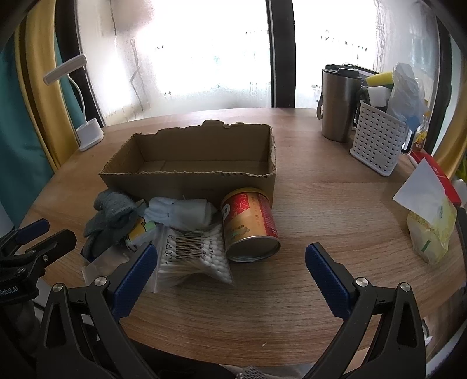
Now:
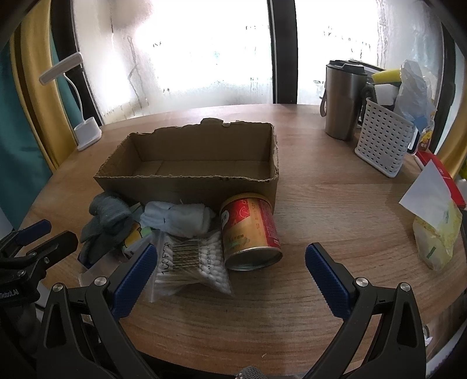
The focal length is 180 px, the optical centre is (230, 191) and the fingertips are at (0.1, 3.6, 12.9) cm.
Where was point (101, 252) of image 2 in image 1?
[105, 246]
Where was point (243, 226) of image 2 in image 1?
[243, 217]
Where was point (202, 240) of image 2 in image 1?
[205, 232]
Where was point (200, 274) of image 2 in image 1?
[203, 264]
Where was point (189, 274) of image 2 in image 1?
[192, 265]
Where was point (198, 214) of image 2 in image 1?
[200, 208]
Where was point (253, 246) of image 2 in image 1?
[253, 235]
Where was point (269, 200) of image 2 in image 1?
[268, 196]
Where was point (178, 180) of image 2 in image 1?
[182, 176]
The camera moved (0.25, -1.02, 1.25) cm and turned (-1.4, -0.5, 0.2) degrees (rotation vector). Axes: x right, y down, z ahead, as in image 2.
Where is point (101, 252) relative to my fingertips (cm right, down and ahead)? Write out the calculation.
Match in image 1: (105, 246)
Lens distortion: too large to triangulate
Depth ≈ 16.7 cm
Right of the camera ≈ -15.6 cm
Down from the camera ≈ 7.4 cm
From the fingertips = (right, down, depth) - fingertips = (-15.6, 7.4, 16.7) - (0.1, 3.6, 12.9) = (-15.7, 3.8, 3.8) cm
Between the fingers? no
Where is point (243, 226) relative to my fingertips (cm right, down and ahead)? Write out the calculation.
Match in image 1: (243, 217)
Lens distortion: small
Without the rotation = (243, 217) rotated by (1.4, 0.5, -0.2) degrees = (245, 212)
Shift in y = 212 - 226 = -14 px
Pixels from centre = 212 - 191 = 21 px
Depth = (focal length × move down - pixels from centre × move ahead) / shift = (180 × (-1.02) - 21 × 1.25) / (-14) = (-183.6 - 26.25) / (-14) = -209.85 / (-14) = 15.0 cm
Right of the camera = (x - centre x) × depth / focal length = (243 - 230) × 15.0 / 180 = 1.1 cm
Down from the camera = (y - centre y) × depth / focal length = (226 - 191) × 15.0 / 180 = 2.9 cm
From the fingertips = (right, down, depth) - fingertips = (1.1, 2.9, 15.0) - (0.1, 3.6, 12.9) = (1.0, -0.7, 2.1) cm
Between the fingers? no
